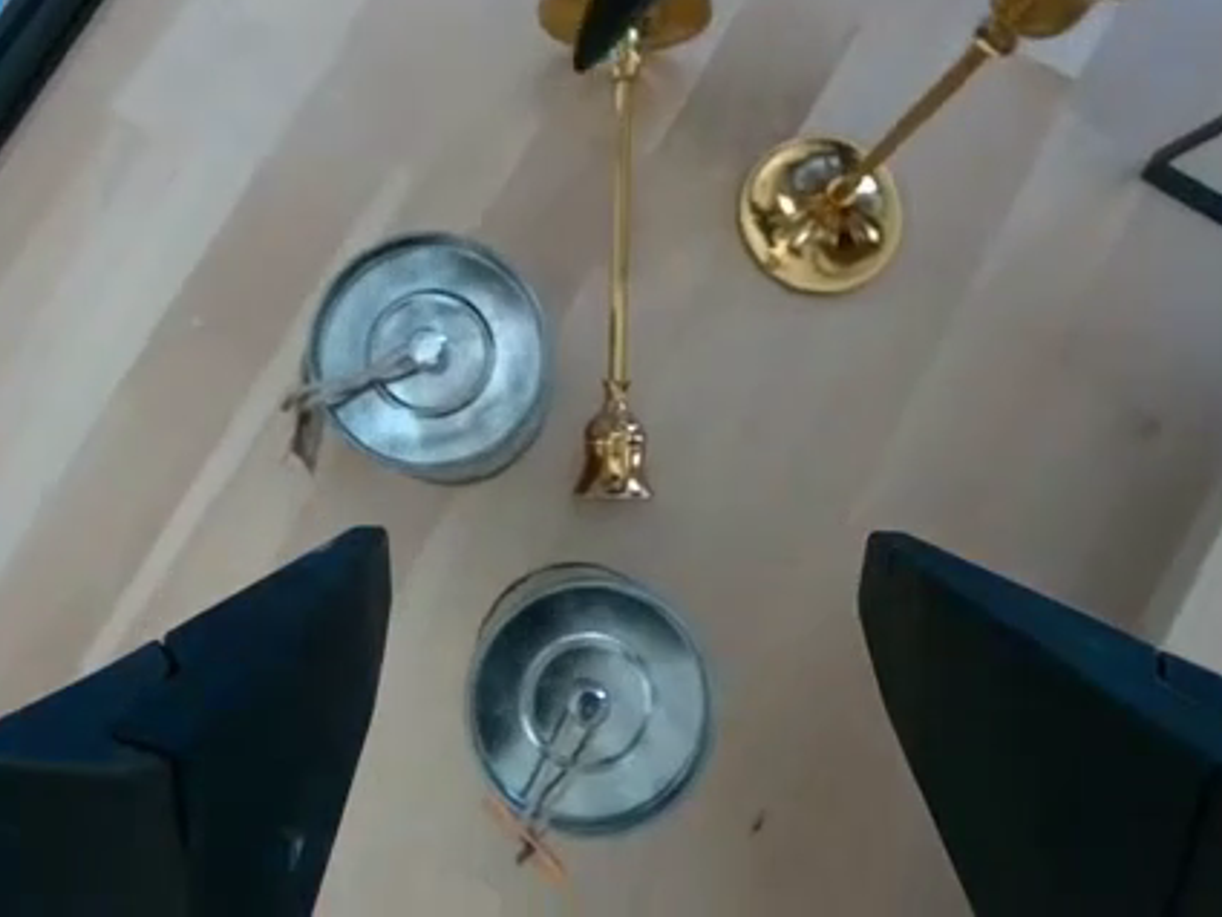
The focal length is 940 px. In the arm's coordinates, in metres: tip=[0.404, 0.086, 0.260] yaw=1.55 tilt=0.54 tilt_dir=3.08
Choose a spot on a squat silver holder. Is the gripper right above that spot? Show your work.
Squat silver holder: pixel (589, 696)
Where the gripper would land: (558, 579)
Gap right in the image ≈ 0.009 m
Gap up in the image ≈ -0.035 m
Image right, in the arm's axes = (cos(yaw), sin(yaw)) = (cos(1.55), sin(1.55)) = (0.021, 1.000)
Image up, in the arm's axes = (-sin(yaw), cos(yaw)) = (-1.000, 0.021)
Move = gap right · image right + gap up · image up = 0.009 · (0.021, 1.000) + (-0.035) · (-1.000, 0.021) = (0.035, 0.008) m
New position = tip + move = (0.404, 0.086) + (0.035, 0.008) = (0.439, 0.094) m
Length of the move = √(0.035² + 0.008²) = 0.036 m
Lined up (within 0.02 m)? 0.036 ≥ 0.02, so no
